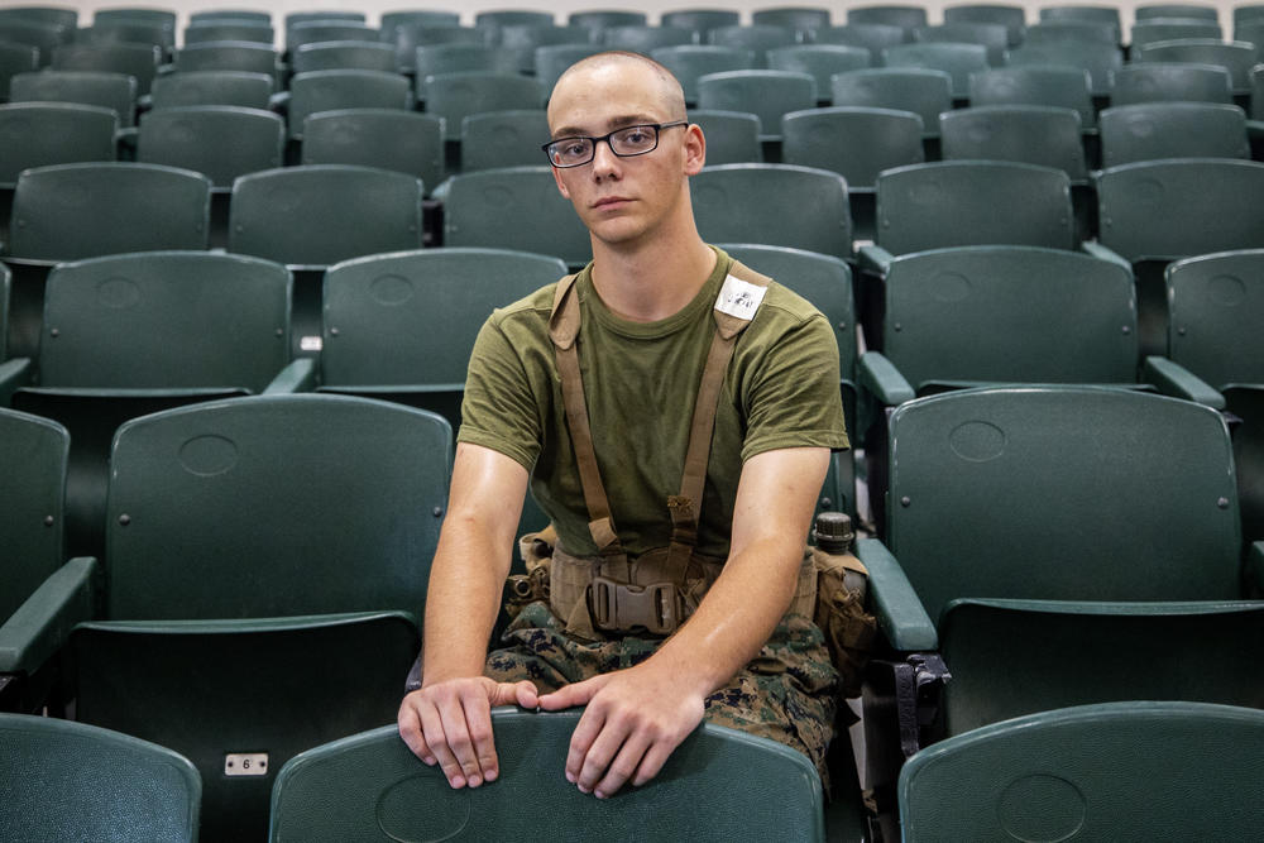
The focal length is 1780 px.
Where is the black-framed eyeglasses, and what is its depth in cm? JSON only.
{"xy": [614, 139], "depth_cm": 203.6}
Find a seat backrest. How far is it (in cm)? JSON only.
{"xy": [1062, 496], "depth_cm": 234.5}
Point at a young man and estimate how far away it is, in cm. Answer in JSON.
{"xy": [637, 473], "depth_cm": 211.9}
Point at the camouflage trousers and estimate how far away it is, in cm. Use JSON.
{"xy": [742, 703], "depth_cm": 195.8}
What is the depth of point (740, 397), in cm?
208.3
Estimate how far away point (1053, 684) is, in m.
2.09
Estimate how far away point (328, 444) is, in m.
2.35
